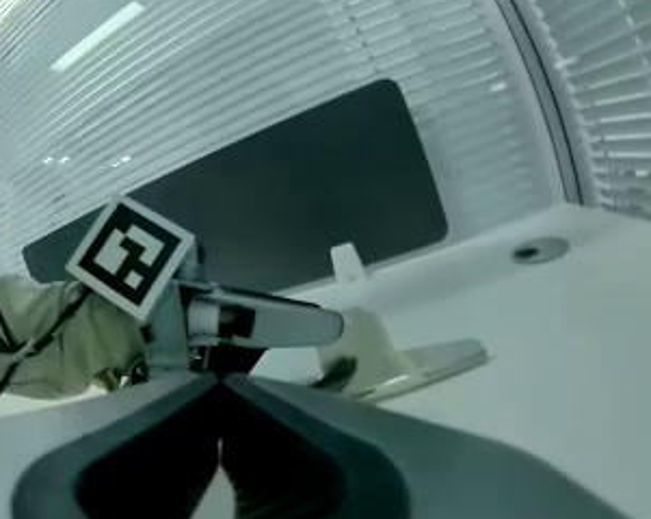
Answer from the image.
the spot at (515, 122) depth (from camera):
47.8 cm
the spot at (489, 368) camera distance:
23.3 cm
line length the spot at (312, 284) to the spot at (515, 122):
40.2 cm
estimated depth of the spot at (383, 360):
25.9 cm
